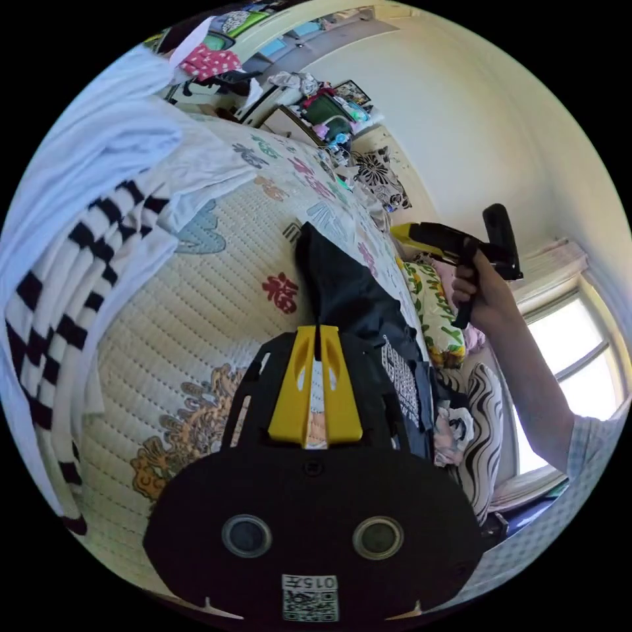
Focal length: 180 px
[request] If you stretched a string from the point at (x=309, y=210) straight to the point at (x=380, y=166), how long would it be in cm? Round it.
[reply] 165
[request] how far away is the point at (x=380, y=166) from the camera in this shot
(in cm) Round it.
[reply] 132
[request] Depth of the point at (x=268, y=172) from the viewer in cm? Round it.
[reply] 31
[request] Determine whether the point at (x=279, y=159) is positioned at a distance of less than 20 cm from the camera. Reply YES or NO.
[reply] NO
